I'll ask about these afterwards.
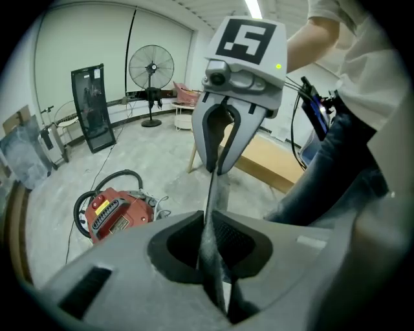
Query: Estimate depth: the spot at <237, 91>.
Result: roughly 9.5 centimetres
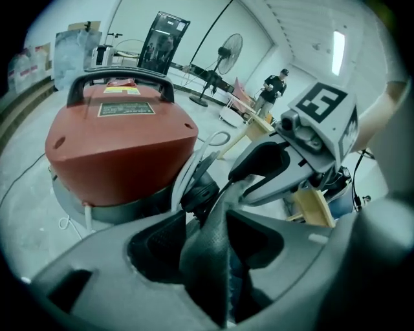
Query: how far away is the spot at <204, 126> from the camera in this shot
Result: roughly 119.2 centimetres
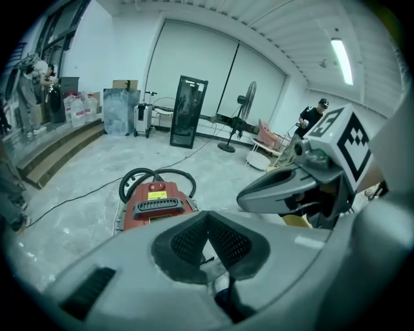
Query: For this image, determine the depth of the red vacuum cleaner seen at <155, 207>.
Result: roughly 22.0 centimetres
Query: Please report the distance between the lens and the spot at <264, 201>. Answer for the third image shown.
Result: roughly 9.9 centimetres
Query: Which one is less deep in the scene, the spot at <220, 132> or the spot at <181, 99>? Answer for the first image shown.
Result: the spot at <220, 132>
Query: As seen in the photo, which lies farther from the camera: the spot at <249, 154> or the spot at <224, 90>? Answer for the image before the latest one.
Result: the spot at <224, 90>
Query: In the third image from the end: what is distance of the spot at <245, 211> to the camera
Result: roughly 77.4 centimetres
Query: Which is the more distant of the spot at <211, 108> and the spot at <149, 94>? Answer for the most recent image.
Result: the spot at <211, 108>
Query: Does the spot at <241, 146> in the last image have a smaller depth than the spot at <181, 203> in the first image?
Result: no
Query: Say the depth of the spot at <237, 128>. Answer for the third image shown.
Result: roughly 246.6 centimetres
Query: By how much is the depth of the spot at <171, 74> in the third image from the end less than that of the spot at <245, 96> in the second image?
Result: 62.7 centimetres
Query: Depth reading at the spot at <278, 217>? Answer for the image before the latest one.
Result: roughly 78.3 centimetres
